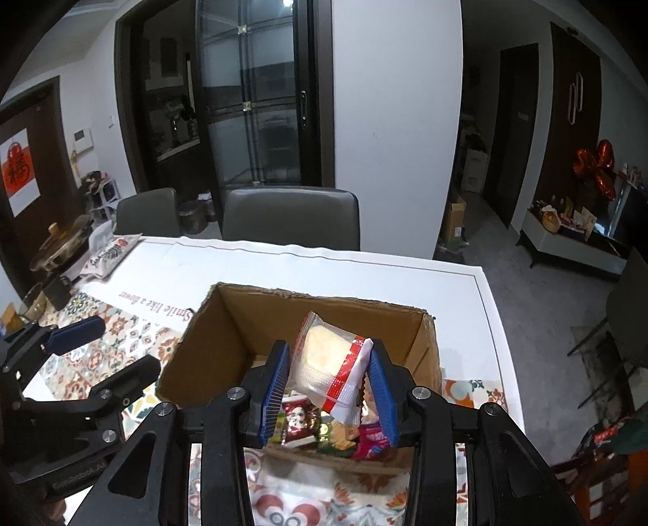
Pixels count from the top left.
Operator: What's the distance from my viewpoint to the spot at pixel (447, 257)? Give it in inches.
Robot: The camera is 56.6 inches from the spot at pixel (447, 257).
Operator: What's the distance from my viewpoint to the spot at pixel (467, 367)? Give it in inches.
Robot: The camera is 13.0 inches from the spot at pixel (467, 367).
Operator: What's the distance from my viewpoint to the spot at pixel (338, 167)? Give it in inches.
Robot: The camera is 46.0 inches from the spot at pixel (338, 167).
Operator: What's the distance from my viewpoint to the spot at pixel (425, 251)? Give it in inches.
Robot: The camera is 54.5 inches from the spot at pixel (425, 251).
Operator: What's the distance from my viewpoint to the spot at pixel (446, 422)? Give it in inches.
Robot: The camera is 2.4 inches from the spot at pixel (446, 422).
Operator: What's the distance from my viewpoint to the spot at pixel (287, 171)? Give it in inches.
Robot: The camera is 52.8 inches from the spot at pixel (287, 171).
